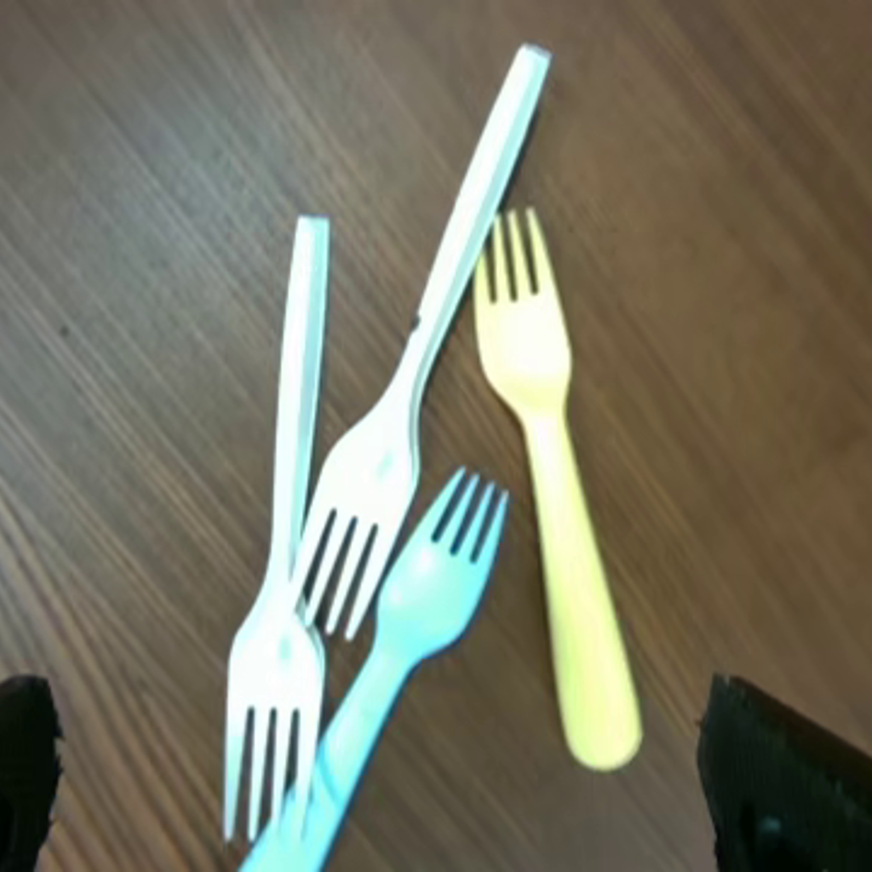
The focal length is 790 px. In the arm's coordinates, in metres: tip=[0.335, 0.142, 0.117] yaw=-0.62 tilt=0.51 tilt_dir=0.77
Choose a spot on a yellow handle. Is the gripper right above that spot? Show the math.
Yellow handle: at (601, 706)
Where the gripper would land: (336, 577)
Error right in the picture ≈ 0.077 m
Error up in the picture ≈ -0.037 m
Picture right, in the arm's axes = (cos(yaw), sin(yaw)) = (cos(-0.62), sin(-0.62)) = (0.814, -0.581)
Picture up, in the arm's axes = (-sin(yaw), cos(yaw)) = (0.581, 0.814)
Move = error right · picture right + error up · picture up = 0.077 · (0.814, -0.581) + (-0.037) · (0.581, 0.814) = (0.041, -0.075) m
Target = tip + move = (0.335, 0.142) + (0.041, -0.075) = (0.376, 0.067) m
Distance to move = √(0.041² + (-0.075)²) = 0.085 m
Lined up (within 0.02 m)? 0.085 ≥ 0.02, so no
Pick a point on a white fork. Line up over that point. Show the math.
White fork: at (277, 645)
Where the gripper would land: (336, 577)
Error right in the picture ≈ -0.016 m
Error up in the picture ≈ -0.019 m
Picture right, in the arm's axes = (cos(yaw), sin(yaw)) = (cos(-0.62), sin(-0.62)) = (0.814, -0.581)
Picture up, in the arm's axes = (-sin(yaw), cos(yaw)) = (0.581, 0.814)
Move = error right · picture right + error up · picture up = -0.016 · (0.814, -0.581) + (-0.019) · (0.581, 0.814) = (-0.024, -0.006) m
Target = tip + move = (0.335, 0.142) + (-0.024, -0.006) = (0.311, 0.136) m
Distance to move = √((-0.024)² + (-0.006)²) = 0.025 m
Lined up before moving (within 0.02 m)? 0.025 ≥ 0.02, so no
